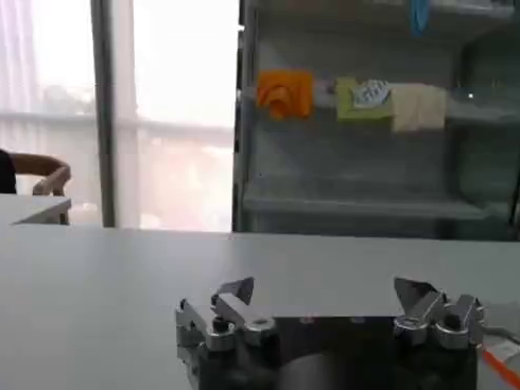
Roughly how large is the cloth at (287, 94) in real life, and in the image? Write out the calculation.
True size: about 17.9 cm
Edge pixels: (257, 94), (312, 94)
Size in the image = 312 - 257 = 55 px
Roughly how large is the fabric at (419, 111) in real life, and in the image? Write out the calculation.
True size: about 15.4 cm
Edge pixels: (419, 84), (419, 129)
Size in the image = 129 - 84 = 45 px
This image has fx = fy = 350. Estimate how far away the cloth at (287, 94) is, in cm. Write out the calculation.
Distance = focal length * true size / size in the image = 350 * 17.9 / 55 = 113.9 cm
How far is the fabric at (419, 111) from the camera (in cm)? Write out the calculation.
Distance = focal length * true size / size in the image = 350 * 15.4 / 45 = 119.8 cm
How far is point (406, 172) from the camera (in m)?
1.628
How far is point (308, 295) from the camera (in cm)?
45.5
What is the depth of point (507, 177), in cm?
123.3
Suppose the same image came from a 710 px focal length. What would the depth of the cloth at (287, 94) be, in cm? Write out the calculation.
Distance = focal length * true size / size in the image = 710 * 17.9 / 55 = 231.1 cm
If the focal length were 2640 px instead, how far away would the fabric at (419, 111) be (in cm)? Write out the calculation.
Distance = focal length * true size / size in the image = 2640 * 15.4 / 45 = 903.5 cm
